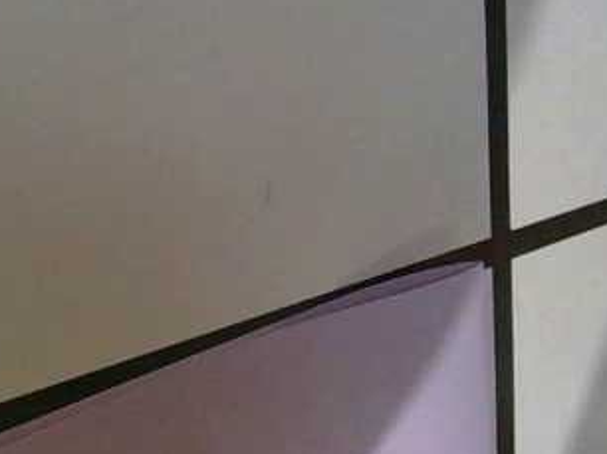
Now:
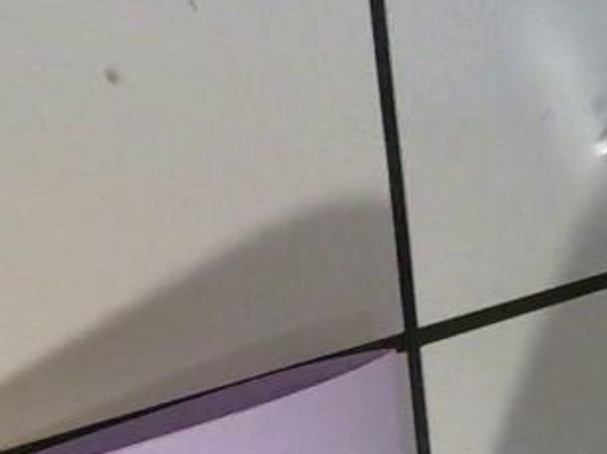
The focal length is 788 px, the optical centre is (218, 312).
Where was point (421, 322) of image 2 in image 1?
[514, 223]
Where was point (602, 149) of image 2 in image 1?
out of view
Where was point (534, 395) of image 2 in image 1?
out of view
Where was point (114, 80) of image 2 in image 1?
out of view
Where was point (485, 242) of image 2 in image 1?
[598, 106]
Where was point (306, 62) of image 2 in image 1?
out of view
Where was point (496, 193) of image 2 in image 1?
out of view
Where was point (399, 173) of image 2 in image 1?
out of view
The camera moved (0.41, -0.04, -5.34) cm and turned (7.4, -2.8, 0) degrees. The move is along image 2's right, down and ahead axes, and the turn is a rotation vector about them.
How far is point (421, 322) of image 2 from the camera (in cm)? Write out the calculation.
Same point in image 1: (514, 223)
Lens distortion: small
Corrected for the turn = (514, 223) rotated by (-7.4, 2.8, 0) degrees = (557, 324)
Disparity in x = 557 - 421 = 136 px
Pixels from centre = 557 - 218 = 339 px
Depth = (focal length * move right - pixels from centre * move ahead) / disparity = (788 * 0.41 - 339 * (-5.34)) / 136 = (323.08 - (-1810.26)) / 136 = 2133.34 / 136 = 15.7 cm
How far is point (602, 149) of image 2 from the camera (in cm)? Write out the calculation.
Same point in image 1: out of view, so can't triangulate
Depth by eye ~ 18.2 cm
